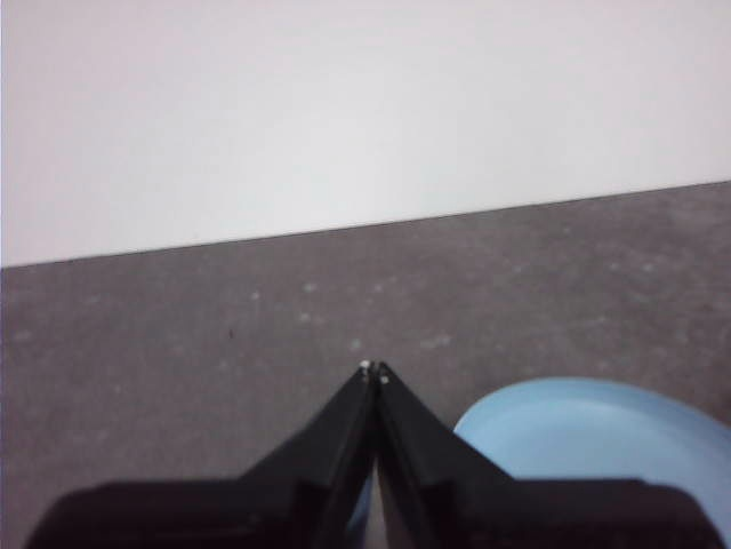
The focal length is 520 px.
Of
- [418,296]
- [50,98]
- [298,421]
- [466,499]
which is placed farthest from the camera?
[50,98]

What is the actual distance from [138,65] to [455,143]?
44.7 cm

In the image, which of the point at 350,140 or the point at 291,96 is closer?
the point at 291,96

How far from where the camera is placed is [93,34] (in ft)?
2.022

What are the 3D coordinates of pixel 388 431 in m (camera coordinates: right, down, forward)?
(0.003, 0.030, 0.098)

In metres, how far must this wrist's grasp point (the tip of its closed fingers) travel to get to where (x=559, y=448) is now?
0.290

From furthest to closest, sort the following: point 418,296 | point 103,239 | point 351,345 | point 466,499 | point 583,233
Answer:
point 583,233, point 103,239, point 418,296, point 351,345, point 466,499

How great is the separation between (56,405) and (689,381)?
52.8 centimetres

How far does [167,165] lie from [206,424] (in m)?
0.423

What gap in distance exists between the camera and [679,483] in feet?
1.103

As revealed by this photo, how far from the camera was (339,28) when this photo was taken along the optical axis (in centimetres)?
68.9

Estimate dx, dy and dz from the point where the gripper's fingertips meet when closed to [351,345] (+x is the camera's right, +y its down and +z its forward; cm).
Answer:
(-2.3, 3.9, 37.8)

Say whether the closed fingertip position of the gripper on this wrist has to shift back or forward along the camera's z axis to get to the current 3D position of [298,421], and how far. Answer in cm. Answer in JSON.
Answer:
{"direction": "forward", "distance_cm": 28.1}

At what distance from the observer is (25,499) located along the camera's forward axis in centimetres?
33.9

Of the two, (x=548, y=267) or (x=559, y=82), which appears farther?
(x=559, y=82)

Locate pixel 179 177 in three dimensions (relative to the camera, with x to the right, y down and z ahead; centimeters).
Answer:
(-26.5, -13.3, 70.9)

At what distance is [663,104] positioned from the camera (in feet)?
2.884

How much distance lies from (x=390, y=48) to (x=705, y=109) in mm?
587

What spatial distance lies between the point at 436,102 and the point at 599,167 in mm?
327

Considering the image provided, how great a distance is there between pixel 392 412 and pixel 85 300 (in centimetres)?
60.1

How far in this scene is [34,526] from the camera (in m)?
0.319

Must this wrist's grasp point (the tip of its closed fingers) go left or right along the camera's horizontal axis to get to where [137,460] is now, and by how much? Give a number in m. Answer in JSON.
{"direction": "left", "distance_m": 0.169}

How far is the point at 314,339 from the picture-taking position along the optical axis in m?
0.513

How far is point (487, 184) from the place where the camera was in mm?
845

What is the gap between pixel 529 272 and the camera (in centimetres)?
64.3

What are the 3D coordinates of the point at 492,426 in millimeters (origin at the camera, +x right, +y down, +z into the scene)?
(85, 108, 374)

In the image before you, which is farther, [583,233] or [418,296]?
[583,233]
